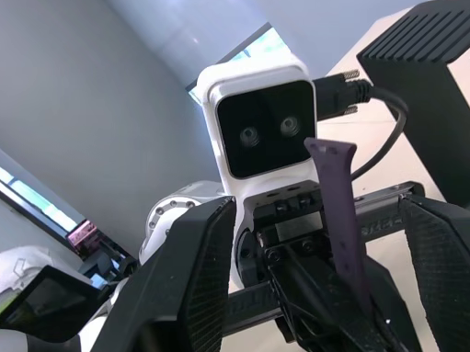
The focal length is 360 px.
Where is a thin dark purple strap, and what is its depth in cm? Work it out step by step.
Position in the image: (332, 156)
Endpoints: (329, 141), (371, 309)
Apparent size = √((371 − 329)² + (309 − 141)²) = 173 px
True size ≈ 4.2 cm
Depth = focal length × true size ÷ apparent size = 360 × 4.2 ÷ 173 = 8.7 cm
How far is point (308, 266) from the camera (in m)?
0.12
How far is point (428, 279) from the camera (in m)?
0.08
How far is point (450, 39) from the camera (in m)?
0.13
